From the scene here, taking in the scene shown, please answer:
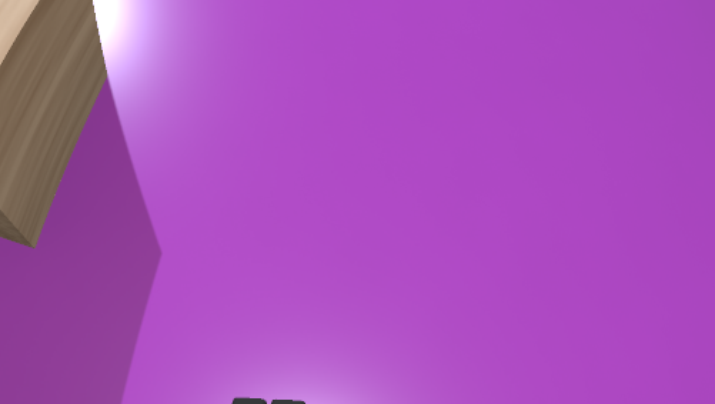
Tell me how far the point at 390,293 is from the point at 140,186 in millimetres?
70

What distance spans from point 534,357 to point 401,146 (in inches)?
2.78

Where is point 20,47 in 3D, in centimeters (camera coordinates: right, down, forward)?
(-6.4, -2.9, 9.1)

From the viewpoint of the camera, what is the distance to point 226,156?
147 mm

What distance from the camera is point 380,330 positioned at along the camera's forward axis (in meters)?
0.140

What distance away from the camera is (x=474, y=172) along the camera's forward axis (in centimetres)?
16.5

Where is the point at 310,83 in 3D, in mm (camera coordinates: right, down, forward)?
(-14, -34, 162)

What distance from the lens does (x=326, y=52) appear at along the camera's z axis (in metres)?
0.168

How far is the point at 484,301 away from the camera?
0.150m

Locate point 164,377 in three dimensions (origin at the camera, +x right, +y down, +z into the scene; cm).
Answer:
(-4.5, 4.1, 12.3)

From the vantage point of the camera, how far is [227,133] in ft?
0.491

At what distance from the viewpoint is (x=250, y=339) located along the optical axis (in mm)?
131

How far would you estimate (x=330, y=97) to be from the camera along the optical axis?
0.162m

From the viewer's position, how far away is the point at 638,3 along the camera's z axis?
224 millimetres

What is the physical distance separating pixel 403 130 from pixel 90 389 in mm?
109
